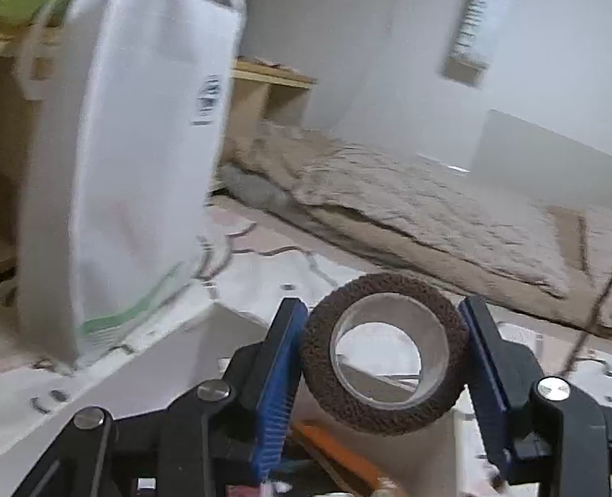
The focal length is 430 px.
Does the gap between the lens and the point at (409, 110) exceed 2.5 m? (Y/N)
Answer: N
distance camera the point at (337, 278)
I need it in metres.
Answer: 0.785 m
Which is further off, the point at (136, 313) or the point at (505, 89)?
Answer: the point at (505, 89)
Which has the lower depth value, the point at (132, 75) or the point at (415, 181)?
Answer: the point at (132, 75)
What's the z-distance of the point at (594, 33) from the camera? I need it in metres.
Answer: 0.974 m
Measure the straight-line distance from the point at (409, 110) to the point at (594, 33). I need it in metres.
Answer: 0.665 m
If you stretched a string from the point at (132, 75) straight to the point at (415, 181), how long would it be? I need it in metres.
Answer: 0.777 m
